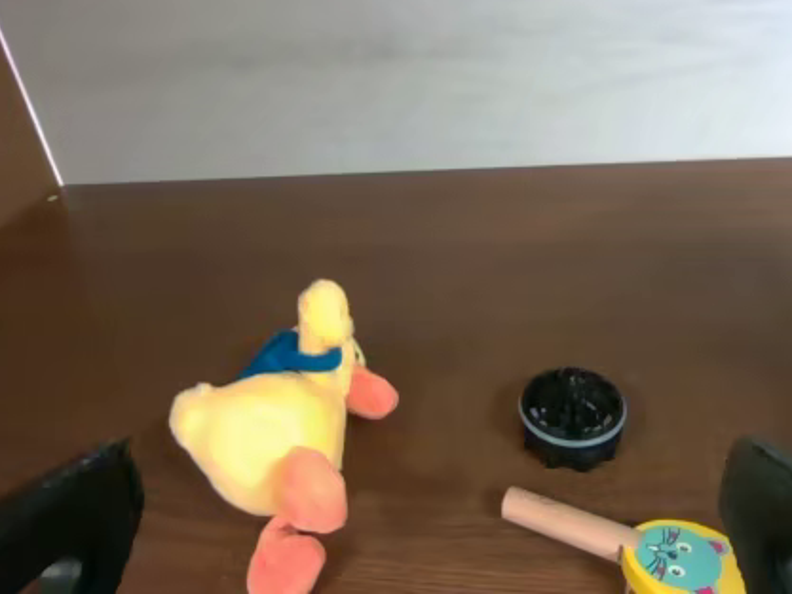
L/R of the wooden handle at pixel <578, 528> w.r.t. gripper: right
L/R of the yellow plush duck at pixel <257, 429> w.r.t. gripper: left
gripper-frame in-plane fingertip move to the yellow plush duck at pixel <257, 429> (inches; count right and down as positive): -3.0, 4.5
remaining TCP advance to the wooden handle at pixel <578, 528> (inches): 4.3
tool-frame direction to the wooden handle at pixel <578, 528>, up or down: down
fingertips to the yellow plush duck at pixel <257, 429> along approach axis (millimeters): 135
